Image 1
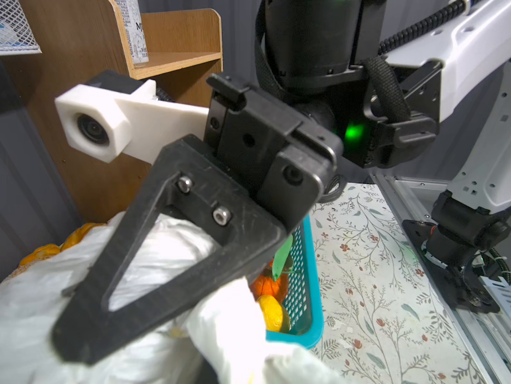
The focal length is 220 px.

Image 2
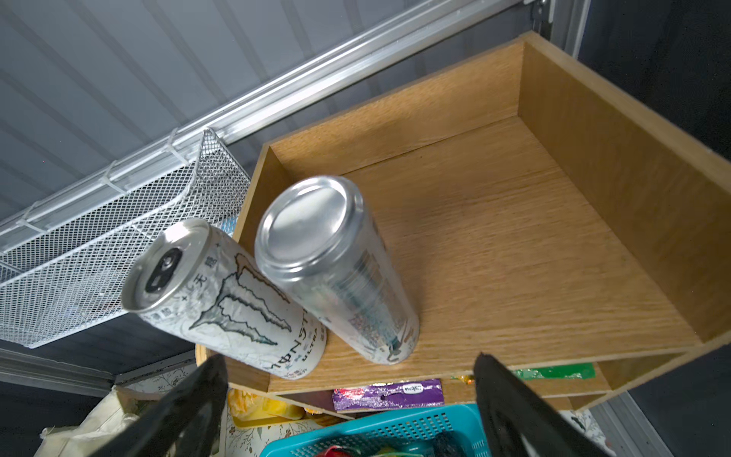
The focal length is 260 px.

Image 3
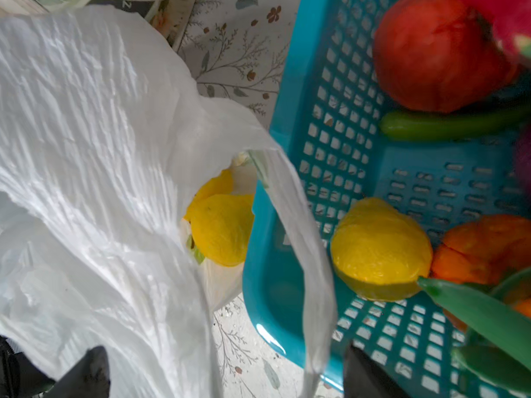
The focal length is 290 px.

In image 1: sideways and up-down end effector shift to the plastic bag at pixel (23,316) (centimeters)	6.4 to the left, then 2.6 up
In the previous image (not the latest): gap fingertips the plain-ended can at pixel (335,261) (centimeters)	3.8
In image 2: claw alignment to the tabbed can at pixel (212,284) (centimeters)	7.0 to the left, then 0.1 up
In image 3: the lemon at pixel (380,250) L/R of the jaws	right
